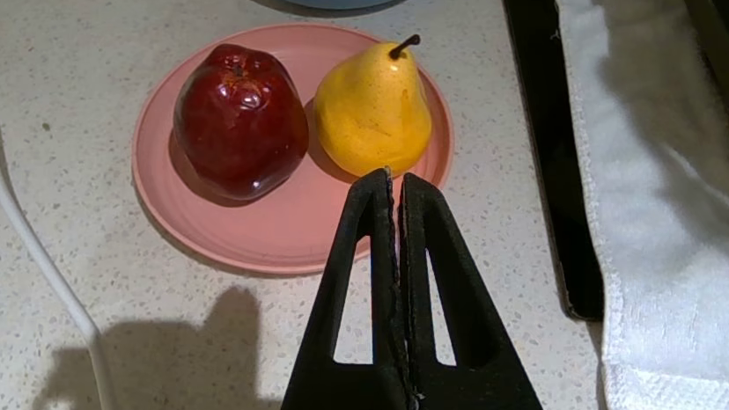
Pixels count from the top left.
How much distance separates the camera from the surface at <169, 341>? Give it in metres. Around 0.306 metres.
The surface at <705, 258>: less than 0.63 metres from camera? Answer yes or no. Yes
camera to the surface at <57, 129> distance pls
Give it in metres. I'd estimate 0.383 metres.
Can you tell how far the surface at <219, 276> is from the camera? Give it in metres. It's roughly 0.329 metres from the lens.
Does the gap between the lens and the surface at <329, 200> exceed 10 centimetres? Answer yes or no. Yes
